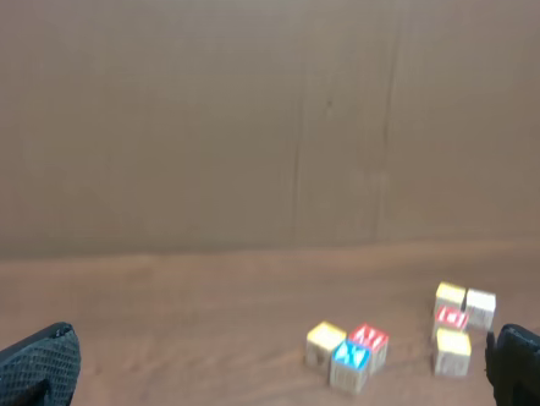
> Is the yellow block seen at (x=325, y=336) left or right of the robot hand? Tell me briefly.
Going by the photo, right.
> how far forward must the claw go to be level with the yellow block seen at (x=325, y=336)
Answer in millimeters. Tell me briefly.
228mm more.
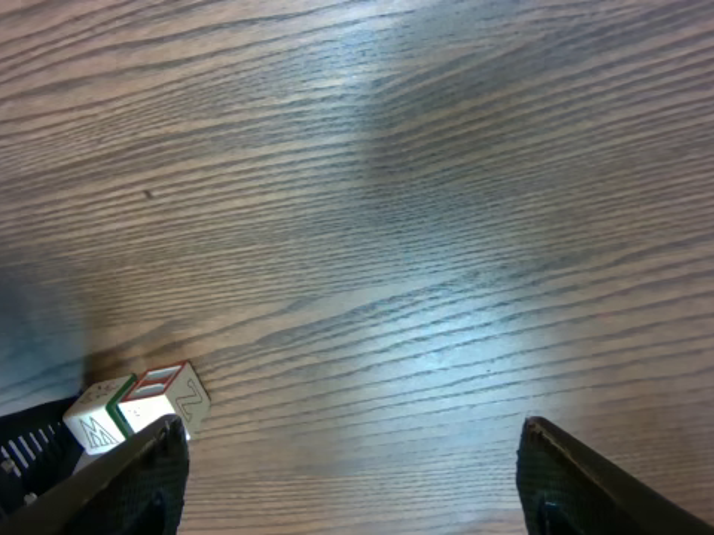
> Is the white block seen at (x=167, y=393) left or right of the robot hand? Tell me briefly.
Going by the photo, left.
> how far forward must the claw go to be level with the white block seen at (x=167, y=393)
Answer in millimeters. Tell me briefly.
124mm more.
